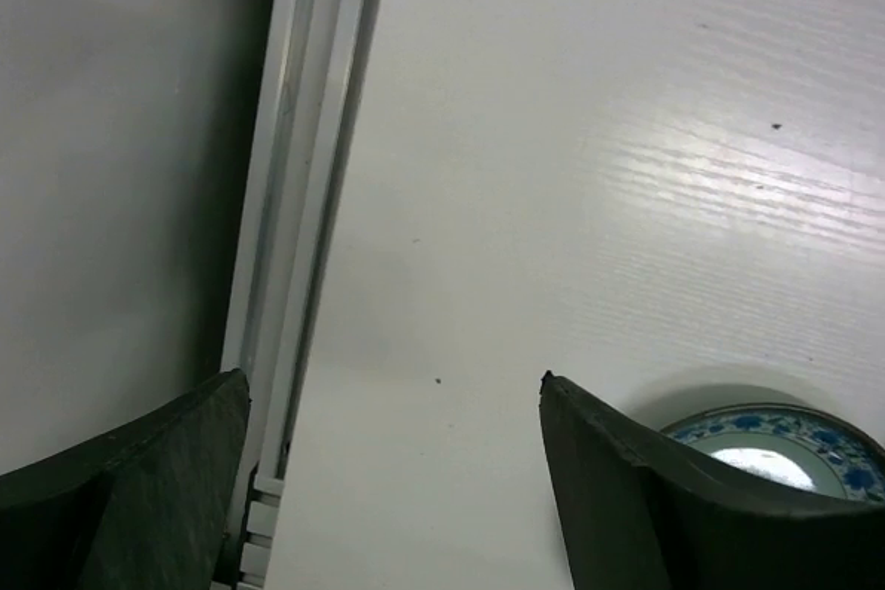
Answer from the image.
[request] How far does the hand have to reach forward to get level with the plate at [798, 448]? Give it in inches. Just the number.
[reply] 1.6
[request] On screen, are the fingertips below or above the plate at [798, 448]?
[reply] above
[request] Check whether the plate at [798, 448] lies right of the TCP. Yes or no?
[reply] yes
